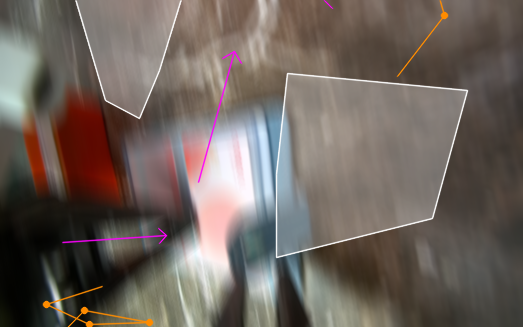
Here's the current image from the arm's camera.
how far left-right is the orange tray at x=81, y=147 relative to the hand 6 inches to the left.
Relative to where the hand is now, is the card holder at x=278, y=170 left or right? Right.
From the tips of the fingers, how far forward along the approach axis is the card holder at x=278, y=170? About 1 inch.
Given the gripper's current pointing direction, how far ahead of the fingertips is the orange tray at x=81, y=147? About 4 inches.
